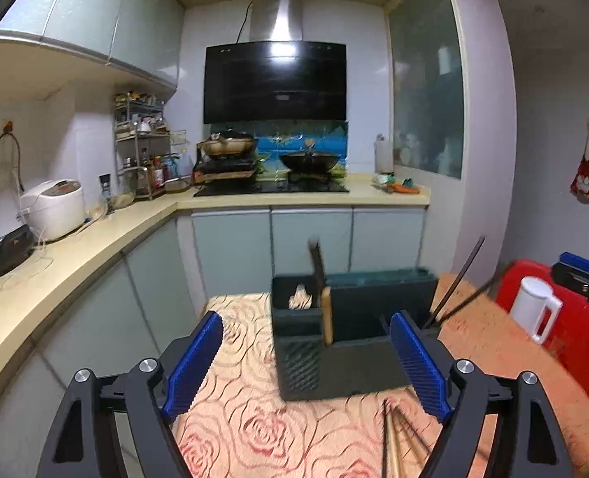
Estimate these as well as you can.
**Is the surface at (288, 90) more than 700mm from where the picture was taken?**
yes

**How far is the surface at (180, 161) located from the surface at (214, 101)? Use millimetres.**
413mm

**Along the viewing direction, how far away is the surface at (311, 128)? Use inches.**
58.2in

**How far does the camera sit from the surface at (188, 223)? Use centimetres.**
109.1cm

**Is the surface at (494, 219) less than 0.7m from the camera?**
no

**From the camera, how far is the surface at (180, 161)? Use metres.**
1.393m

